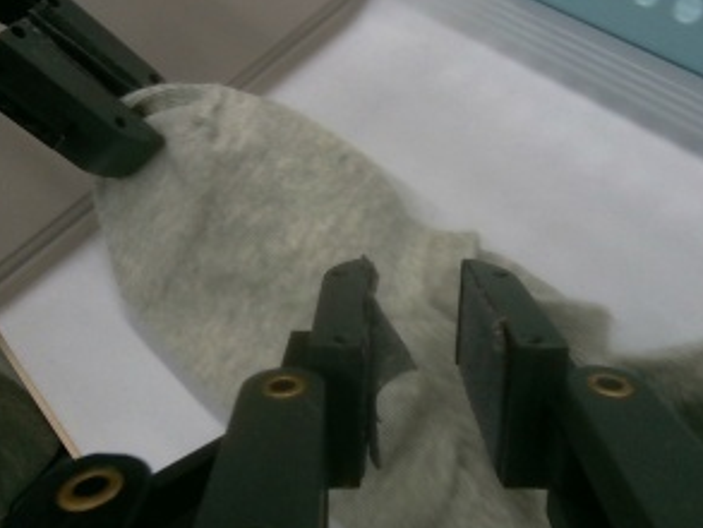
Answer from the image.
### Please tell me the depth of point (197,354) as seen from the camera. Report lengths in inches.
5 in

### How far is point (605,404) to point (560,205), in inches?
4 in

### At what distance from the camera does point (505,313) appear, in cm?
8 cm

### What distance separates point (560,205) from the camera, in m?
0.16 m

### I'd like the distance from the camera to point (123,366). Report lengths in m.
0.16 m

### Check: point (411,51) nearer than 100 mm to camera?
no

